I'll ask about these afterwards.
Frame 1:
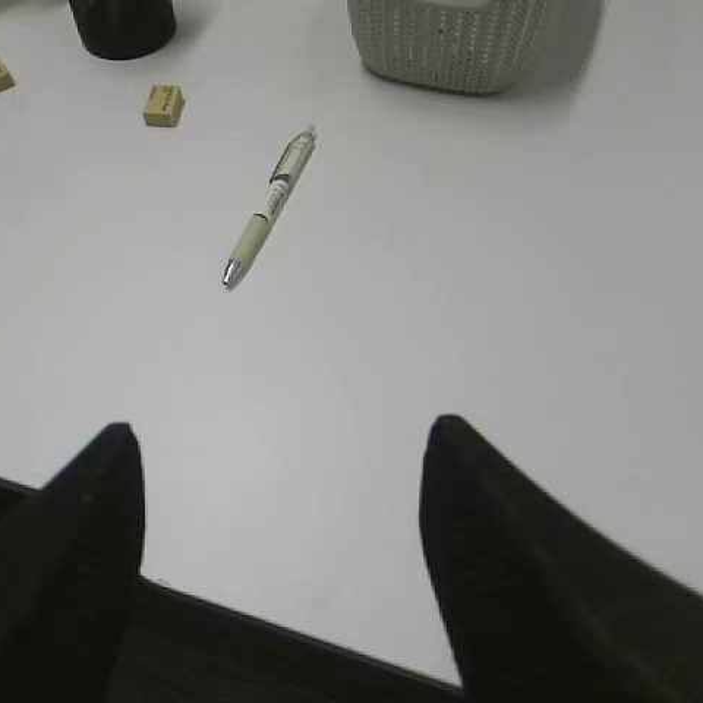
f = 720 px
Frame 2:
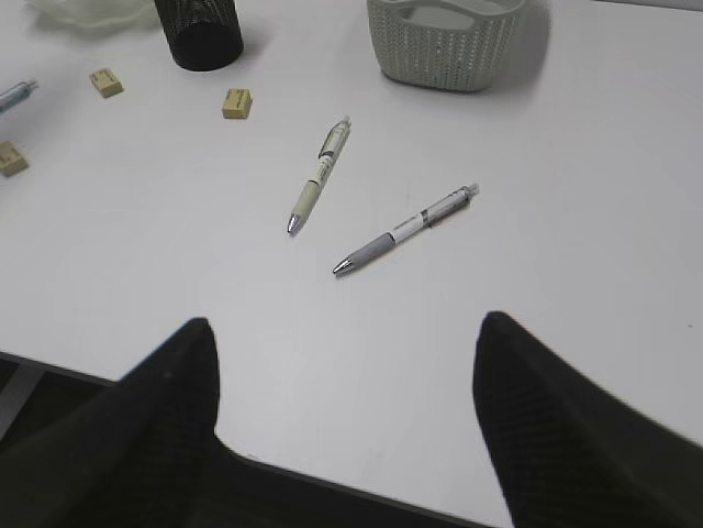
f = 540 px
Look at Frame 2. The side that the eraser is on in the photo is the left.
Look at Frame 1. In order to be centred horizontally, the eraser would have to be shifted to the right.
